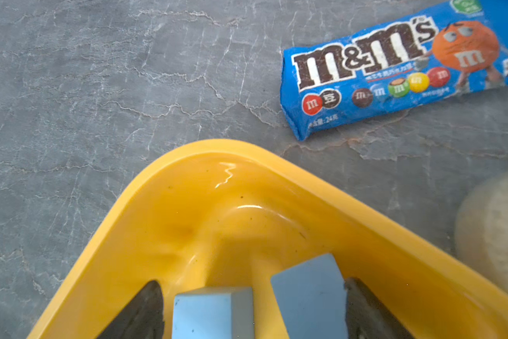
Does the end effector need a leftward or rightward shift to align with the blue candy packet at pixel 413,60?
right
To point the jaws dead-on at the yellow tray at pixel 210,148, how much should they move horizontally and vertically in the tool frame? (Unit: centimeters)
left 1.8 centimeters, up 3.9 centimeters
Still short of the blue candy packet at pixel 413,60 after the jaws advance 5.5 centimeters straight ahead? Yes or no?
yes
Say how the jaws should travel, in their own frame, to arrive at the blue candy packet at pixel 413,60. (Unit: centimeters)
right 9.0 centimeters, up 6.1 centimeters, forward 8.9 centimeters
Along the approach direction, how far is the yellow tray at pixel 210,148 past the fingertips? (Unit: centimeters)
roughly 3.1 centimeters
